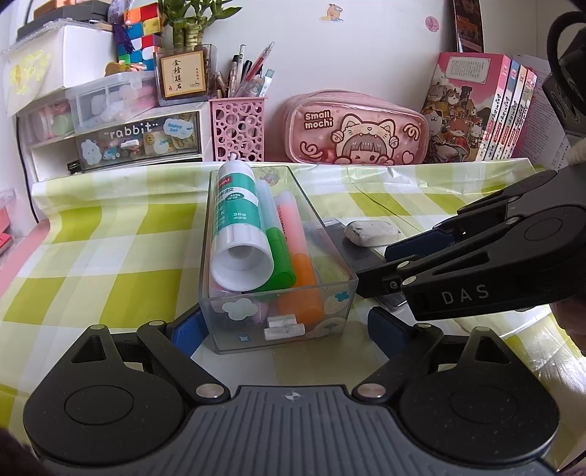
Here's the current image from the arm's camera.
Operator: Point to the tabletop. Format: JSON
Robot: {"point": [91, 233]}
Operator: From the camera's point of view, how much farther is pixel x=164, y=186 than pixel x=73, y=279? (in centimetres) Format: JSON
Robot: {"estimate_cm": 8.4}
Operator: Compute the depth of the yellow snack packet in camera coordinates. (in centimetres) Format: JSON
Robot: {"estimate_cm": null}
Operator: Locate the pink cartoon pencil case with one point. Format: JSON
Robot: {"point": [356, 127]}
Operator: At what distance from the camera does the pink pen holder appear? (in centimetres) Format: JSON
Robot: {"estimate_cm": 33.6}
